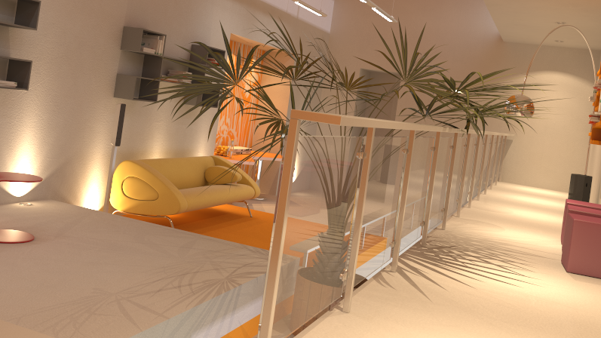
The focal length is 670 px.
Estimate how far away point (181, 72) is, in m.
8.28
